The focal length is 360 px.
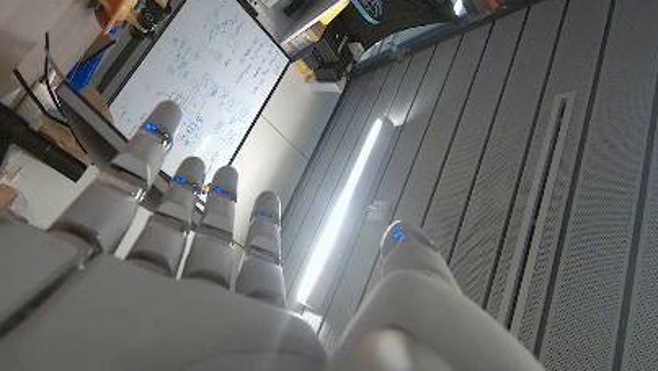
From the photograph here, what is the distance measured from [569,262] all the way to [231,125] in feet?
6.085

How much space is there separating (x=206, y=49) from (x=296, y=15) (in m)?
0.693

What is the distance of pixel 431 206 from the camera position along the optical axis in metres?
2.000

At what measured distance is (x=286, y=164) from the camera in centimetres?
288.2

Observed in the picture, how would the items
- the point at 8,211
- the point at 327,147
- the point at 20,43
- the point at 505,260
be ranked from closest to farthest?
the point at 20,43 → the point at 8,211 → the point at 505,260 → the point at 327,147

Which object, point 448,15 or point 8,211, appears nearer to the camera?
point 8,211

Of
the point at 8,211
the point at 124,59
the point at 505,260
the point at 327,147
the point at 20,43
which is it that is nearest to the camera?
the point at 20,43

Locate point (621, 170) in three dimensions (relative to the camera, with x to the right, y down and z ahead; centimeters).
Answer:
(106.3, -4.8, 151.6)

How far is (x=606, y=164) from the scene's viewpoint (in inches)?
61.63

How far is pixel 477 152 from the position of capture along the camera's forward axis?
199.8 cm

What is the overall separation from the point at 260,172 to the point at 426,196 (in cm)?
125.3

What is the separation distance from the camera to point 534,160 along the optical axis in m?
1.768

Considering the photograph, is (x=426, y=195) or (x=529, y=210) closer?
(x=529, y=210)

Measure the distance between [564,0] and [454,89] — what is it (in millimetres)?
650

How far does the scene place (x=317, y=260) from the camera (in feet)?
6.970

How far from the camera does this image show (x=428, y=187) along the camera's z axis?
2.082 m

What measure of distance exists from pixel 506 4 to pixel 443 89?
573 mm

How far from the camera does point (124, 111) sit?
1890mm

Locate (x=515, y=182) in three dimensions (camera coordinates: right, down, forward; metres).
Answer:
(0.819, -0.011, 1.772)

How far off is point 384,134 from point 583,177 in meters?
1.150

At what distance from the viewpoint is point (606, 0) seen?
200.8 cm

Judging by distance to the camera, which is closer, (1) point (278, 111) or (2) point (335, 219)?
(2) point (335, 219)

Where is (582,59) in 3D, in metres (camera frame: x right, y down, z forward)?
(1.170, -0.545, 1.911)
